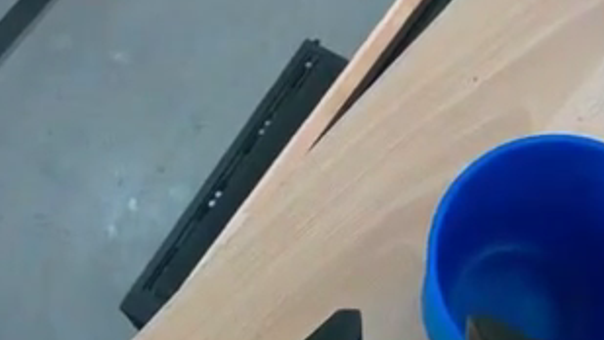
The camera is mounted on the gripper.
In camera coordinates, pixel 20,57 has a depth of 1.499 m.
By my estimate, pixel 241,38 is 1.422 m from the camera.
In the comparison between pixel 550,6 and pixel 137,145, the closer to the camera is pixel 550,6.
In this image, the depth of pixel 440,124 is roughly 0.346 m.
Pixel 569,243 and pixel 358,184 differ in depth, and the closer of them is pixel 569,243.
From pixel 440,124 to pixel 137,145 it is 1.088 m.
